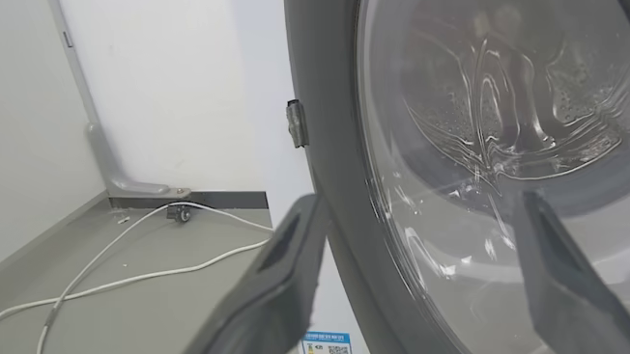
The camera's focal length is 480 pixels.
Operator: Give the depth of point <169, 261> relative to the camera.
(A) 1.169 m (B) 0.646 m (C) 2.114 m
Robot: A
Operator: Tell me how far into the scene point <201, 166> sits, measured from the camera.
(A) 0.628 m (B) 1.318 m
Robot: B
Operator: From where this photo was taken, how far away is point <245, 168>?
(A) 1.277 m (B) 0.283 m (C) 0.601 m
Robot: A
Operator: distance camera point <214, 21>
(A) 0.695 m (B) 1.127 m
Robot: B
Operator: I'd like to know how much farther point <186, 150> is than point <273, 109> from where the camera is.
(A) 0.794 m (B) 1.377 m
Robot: A
